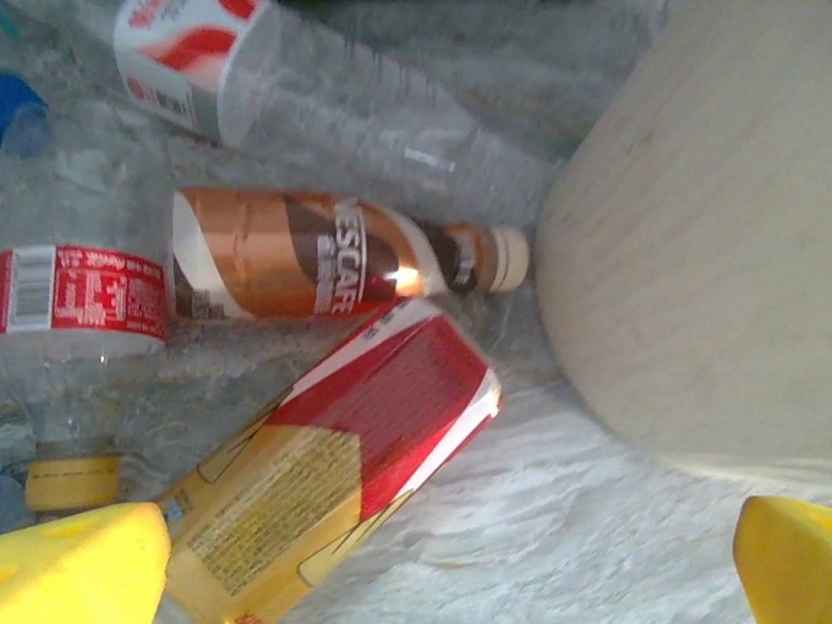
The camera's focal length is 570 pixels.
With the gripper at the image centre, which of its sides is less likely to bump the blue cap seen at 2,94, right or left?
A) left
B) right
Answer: B)
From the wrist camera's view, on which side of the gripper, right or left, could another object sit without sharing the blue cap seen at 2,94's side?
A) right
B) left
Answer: A)
